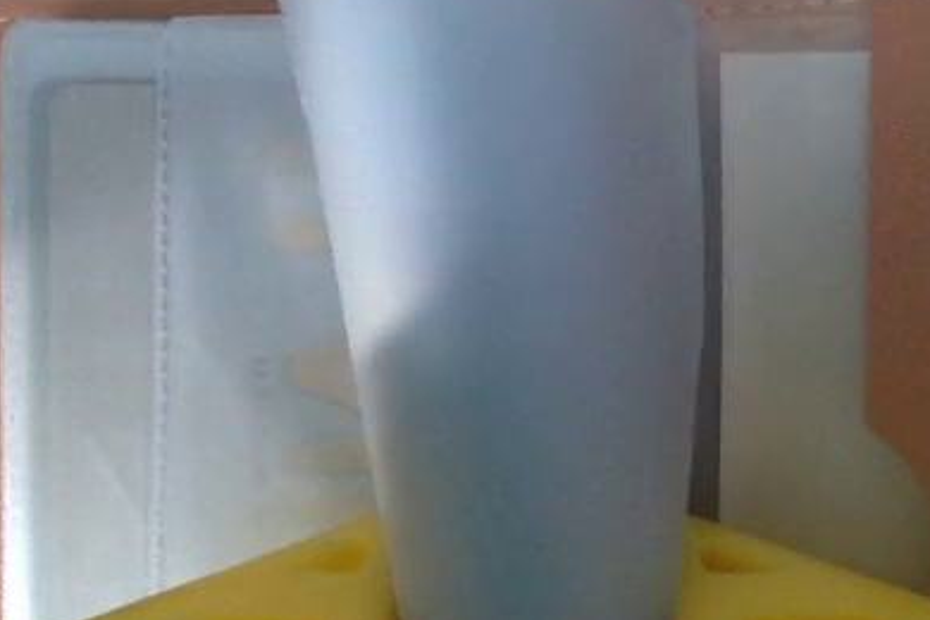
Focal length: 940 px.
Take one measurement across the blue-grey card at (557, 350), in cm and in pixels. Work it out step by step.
Actual size ≈ 3.0 cm
Endpoints: (352, 355), (703, 347)
Size in pixels = √((703 − 352)² + (355 − 347)²) = 351 px
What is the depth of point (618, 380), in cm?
7.2
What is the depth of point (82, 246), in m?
0.11
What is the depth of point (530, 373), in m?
0.07
